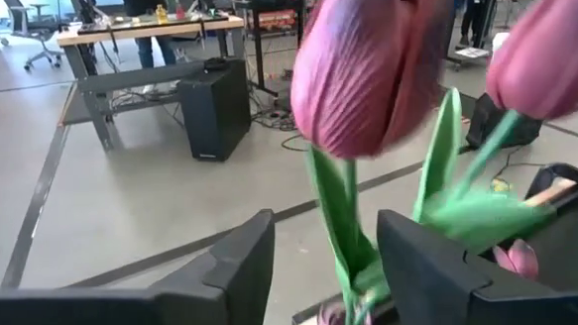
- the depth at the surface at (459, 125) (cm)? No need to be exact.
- 15 centimetres
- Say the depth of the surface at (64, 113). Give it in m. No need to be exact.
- 3.14 metres
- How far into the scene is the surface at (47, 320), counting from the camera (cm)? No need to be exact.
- 4 centimetres
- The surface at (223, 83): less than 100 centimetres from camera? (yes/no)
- No
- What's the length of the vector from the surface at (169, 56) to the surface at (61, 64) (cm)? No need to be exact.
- 293 centimetres
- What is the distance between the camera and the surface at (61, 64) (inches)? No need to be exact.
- 178 inches
